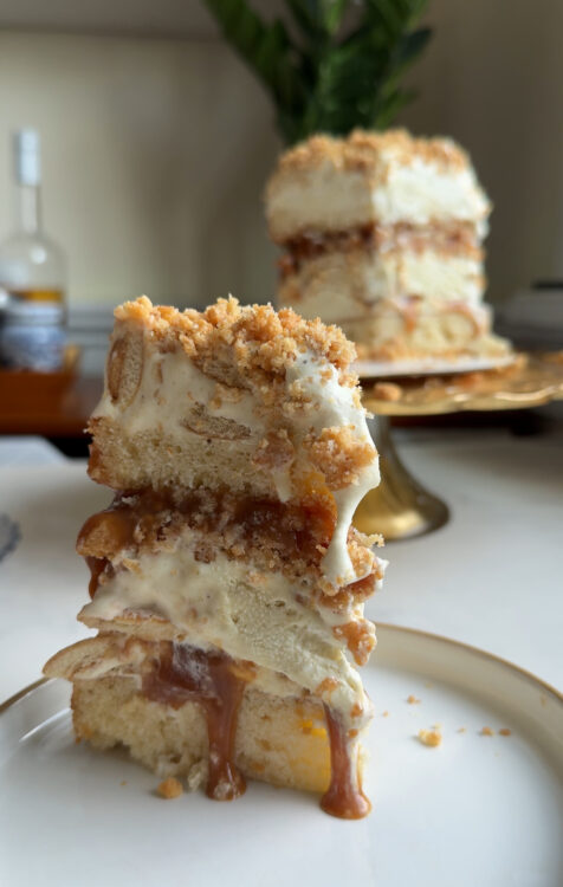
In this image, the depth of the whole cake on stand @ column 387, row 276 is roughly 0.662 m.
